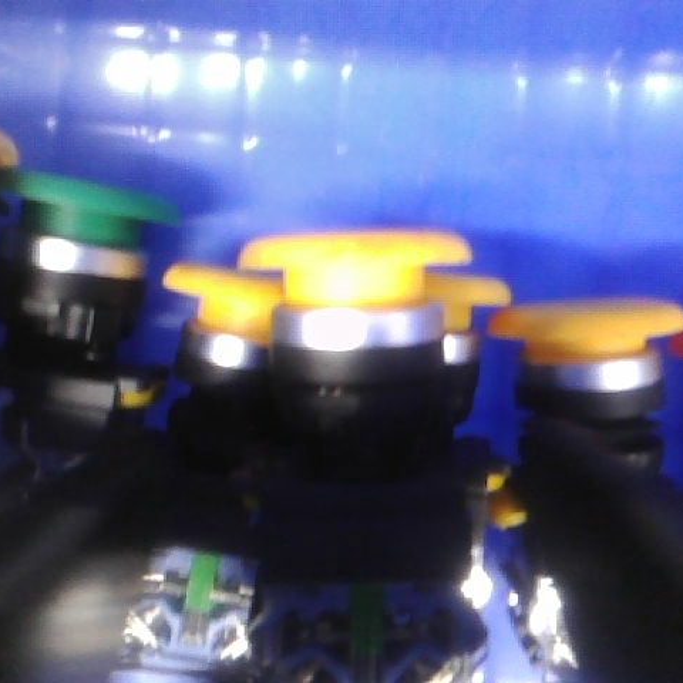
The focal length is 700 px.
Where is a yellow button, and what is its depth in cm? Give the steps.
Position in the image: (585, 330)
Edge pixels: (586, 301), (591, 360)
Apparent span = √((591 - 586)² + (360 - 301)²) = 59 px
True span ≈ 1.2 cm
Depth = focal length · true span / apparent span = 700 · 1.2 / 59 = 14.2 cm
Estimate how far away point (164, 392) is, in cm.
15.0
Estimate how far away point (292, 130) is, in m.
0.167
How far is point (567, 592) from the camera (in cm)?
9.7
